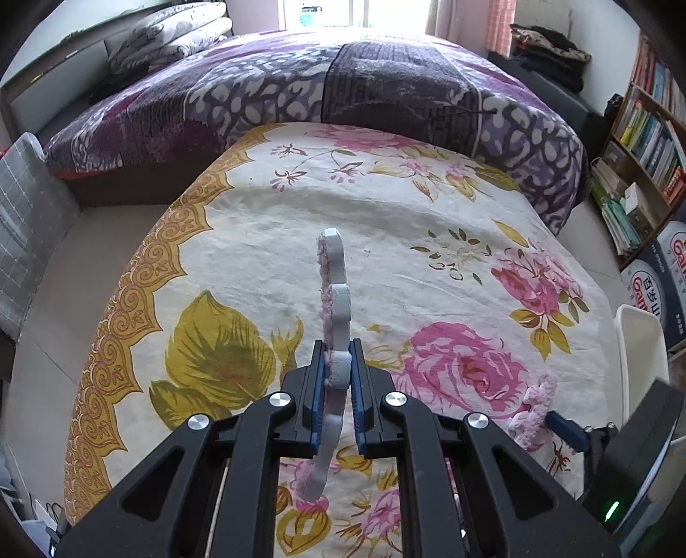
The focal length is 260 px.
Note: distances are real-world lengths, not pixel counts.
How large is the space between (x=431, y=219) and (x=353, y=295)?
11.8 cm

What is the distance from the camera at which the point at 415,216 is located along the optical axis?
10.18 inches

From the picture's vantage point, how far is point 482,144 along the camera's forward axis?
0.354m

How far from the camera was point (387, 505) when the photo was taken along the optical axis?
0.452 feet

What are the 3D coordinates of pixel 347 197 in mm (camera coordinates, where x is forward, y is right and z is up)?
(268, 10, 92)

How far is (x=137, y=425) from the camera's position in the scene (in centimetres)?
15.5

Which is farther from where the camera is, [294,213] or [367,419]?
[294,213]

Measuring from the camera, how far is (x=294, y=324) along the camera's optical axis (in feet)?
0.684

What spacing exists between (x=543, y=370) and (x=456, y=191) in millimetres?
224

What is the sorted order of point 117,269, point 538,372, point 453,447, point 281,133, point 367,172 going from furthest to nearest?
1. point 117,269
2. point 281,133
3. point 367,172
4. point 538,372
5. point 453,447

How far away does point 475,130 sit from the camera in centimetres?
34.1

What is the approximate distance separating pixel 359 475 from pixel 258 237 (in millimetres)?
229

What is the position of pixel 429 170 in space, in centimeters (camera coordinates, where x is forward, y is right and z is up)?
(30.6, 11.8, 14.8)

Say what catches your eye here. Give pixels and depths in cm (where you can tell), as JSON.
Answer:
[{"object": "purple patterned quilt", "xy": [343, 86], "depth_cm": 34.2}, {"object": "white plastic bin", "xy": [641, 343]}, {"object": "floral bedsheet", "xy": [257, 240], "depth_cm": 25.2}, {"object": "bookshelf", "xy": [643, 141]}]

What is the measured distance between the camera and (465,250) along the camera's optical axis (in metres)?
0.246

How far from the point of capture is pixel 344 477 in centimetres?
15.1

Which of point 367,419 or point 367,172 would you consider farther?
point 367,172

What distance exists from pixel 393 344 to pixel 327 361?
0.362 ft
